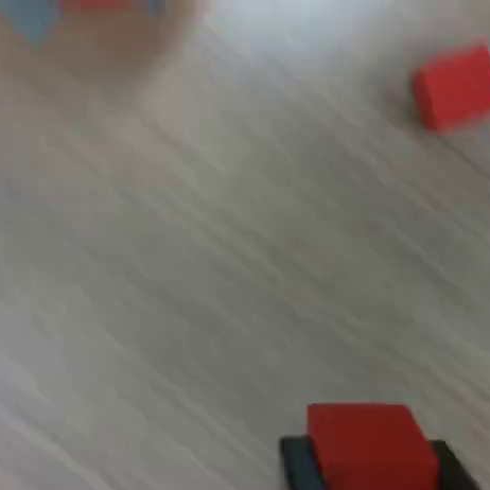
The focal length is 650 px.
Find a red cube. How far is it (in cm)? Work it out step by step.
Location: (456, 89)
Edge pixels: (446, 55), (466, 119)
Size in pixels = √((466 − 446)² + (119 − 55)²) = 67 px
Actual size ≈ 2.6 cm
Depth = focal length × actual size ÷ size in pixels = 650 × 2.6 ÷ 67 = 25.2 cm
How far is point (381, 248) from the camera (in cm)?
28.7
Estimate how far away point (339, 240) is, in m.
0.289
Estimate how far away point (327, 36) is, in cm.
27.4
